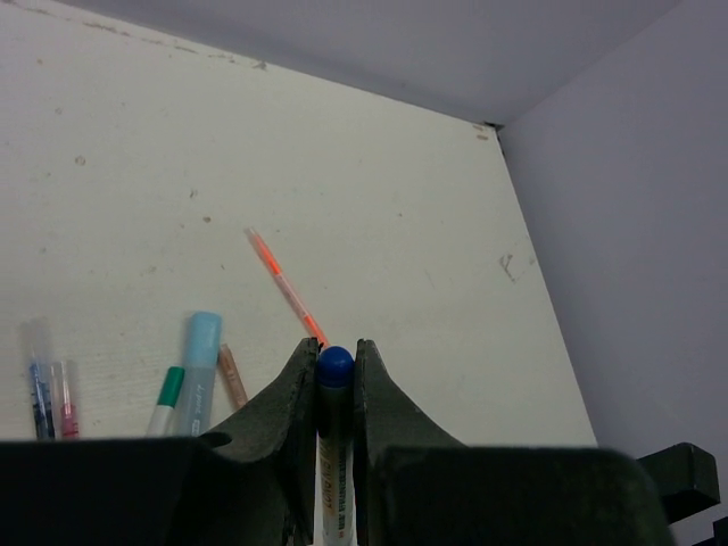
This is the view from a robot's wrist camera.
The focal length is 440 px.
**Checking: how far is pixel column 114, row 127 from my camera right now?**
38.5 cm.

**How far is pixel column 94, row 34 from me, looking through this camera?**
40.3 cm.

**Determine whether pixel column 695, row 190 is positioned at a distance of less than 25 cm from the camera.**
No.

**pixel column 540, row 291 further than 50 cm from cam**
Yes.

